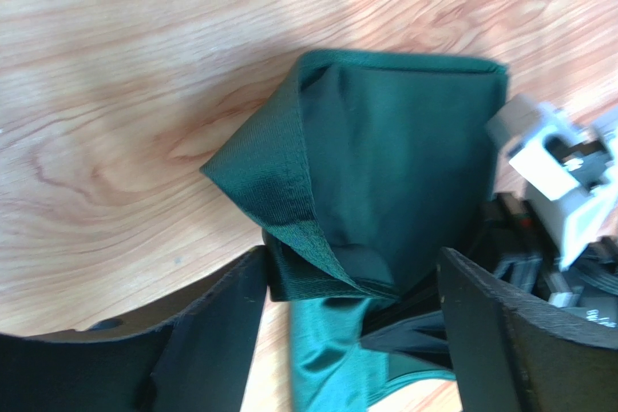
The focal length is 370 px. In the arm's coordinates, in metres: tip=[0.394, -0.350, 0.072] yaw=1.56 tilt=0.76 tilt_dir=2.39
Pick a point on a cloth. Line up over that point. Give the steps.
Cloth: pixel (353, 166)
Going straight down, the gripper lands at: (293, 213)
Error right in the image ~ 0.037 m
Error up in the image ~ 0.021 m
Image right, in the arm's axes = (cos(yaw), sin(yaw)) = (cos(1.56), sin(1.56)) = (0.011, 1.000)
Image up, in the arm's axes = (-sin(yaw), cos(yaw)) = (-1.000, 0.011)
Move = error right * image right + error up * image up = 0.037 * (0.011, 1.000) + 0.021 * (-1.000, 0.011) = (-0.021, 0.037) m
Goal = tip + move = (0.394, -0.350) + (-0.021, 0.037) = (0.373, -0.313) m
Length of the move = sqrt((-0.021)**2 + 0.037**2) = 0.043 m
Lined up already (within 0.02 m)? 0.043 >= 0.02, so no
